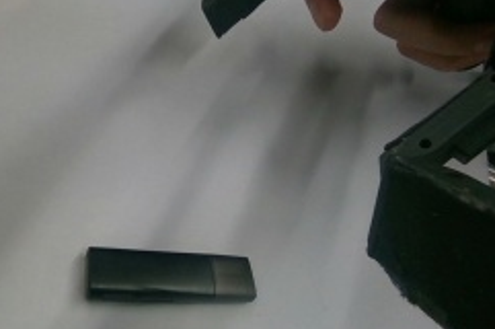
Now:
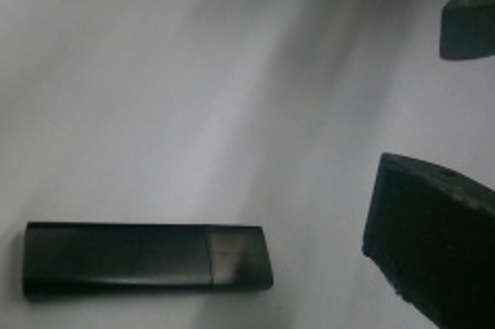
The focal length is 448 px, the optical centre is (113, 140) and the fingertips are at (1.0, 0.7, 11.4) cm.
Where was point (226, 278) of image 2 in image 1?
[224, 291]
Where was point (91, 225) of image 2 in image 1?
[132, 249]
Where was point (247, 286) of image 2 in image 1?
[238, 298]
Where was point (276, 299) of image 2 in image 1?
[258, 309]
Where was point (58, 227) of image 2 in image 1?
[110, 250]
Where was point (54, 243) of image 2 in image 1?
[107, 261]
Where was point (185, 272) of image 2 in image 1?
[196, 285]
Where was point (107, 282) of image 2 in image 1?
[143, 288]
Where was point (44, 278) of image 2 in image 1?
[100, 285]
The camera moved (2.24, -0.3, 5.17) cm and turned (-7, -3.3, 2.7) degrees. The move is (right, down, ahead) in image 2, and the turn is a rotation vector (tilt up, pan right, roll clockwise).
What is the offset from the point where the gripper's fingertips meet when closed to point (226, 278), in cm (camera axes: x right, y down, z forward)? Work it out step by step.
Match in image 1: (224, 291)
Lens distortion: small
Corrected for the turn = (224, 291) rotated by (7, 3.3, -2.7) degrees = (253, 228)
Disparity in y = 228 − 278 = -50 px
Pixels from centre = 228 − 140 = 88 px
Depth = (focal length × move down − pixels from centre × move ahead) ÷ disparity = (448 × (-0.3) − 88 × 5.17) ÷ (-50) = (-134.4 − 454.96) ÷ (-50) = -589.36 ÷ (-50) = 11.8 cm
Right of the camera = (x − centre x) × depth ÷ focal length = (226 − 113) × 11.8 ÷ 448 = 3.0 cm
Down from the camera = (y − centre y) × depth ÷ focal length = (278 − 140) × 11.8 ÷ 448 = 3.6 cm
Offset = (right, down, depth) − fingertips = (3.0, 3.6, 11.8) − (1.0, 0.7, 11.4) = (2.0, 2.9, 0.4) cm
Would closing now pinch that exact spot? no
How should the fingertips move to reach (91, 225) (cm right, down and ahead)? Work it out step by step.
Match in image 1: (132, 249)
Lens distortion: small
Corrected for the turn = (132, 249) rotated by (7, 3.3, -2.7) degrees = (161, 191)
Disparity in x = 161 − 91 = 70 px
Pixels from centre = 161 − 113 = 48 px
Depth = (focal length × move right − pixels from centre × move ahead) ÷ disparity = (448 × 2.24 − 48 × 5.17) ÷ 70 = (1003.52 − 248.16) ÷ 70 = 755.36 ÷ 70 = 10.8 cm
Right of the camera = (x − centre x) × depth ÷ focal length = (91 − 113) × 10.8 ÷ 448 = -0.5 cm
Down from the camera = (y − centre y) × depth ÷ focal length = (225 − 140) × 10.8 ÷ 448 = 2.0 cm
Offset = (right, down, depth) − fingertips = (-0.5, 2.0, 10.8) − (1.0, 0.7, 11.4) = (-1.5, 1.3, -0.6) cm
Would closing now pinch that exact spot? maybe
